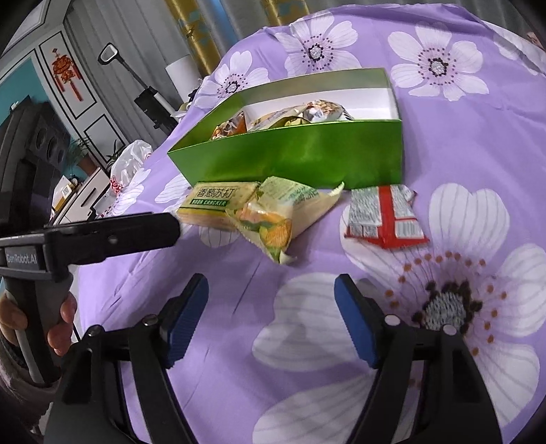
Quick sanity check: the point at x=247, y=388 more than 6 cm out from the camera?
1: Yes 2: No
1
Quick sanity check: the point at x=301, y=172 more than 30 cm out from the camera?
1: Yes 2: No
2
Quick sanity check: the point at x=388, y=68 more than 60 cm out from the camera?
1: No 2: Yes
1
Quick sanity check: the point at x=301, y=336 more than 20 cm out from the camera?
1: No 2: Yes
1
